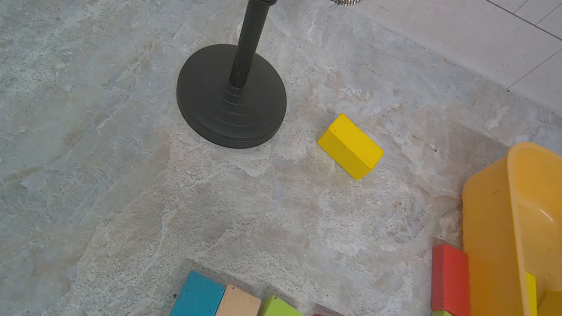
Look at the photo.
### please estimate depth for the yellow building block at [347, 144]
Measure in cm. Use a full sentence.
In camera coordinates, the yellow building block at [347, 144] has a depth of 27.2 cm.

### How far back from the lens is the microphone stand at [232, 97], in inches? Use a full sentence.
In camera coordinates, the microphone stand at [232, 97] has a depth of 10.5 in.

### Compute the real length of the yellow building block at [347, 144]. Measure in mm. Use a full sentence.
The length of the yellow building block at [347, 144] is about 56 mm.

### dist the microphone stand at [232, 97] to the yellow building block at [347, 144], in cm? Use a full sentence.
The yellow building block at [347, 144] lies at a distance from the microphone stand at [232, 97] of about 11.8 cm.

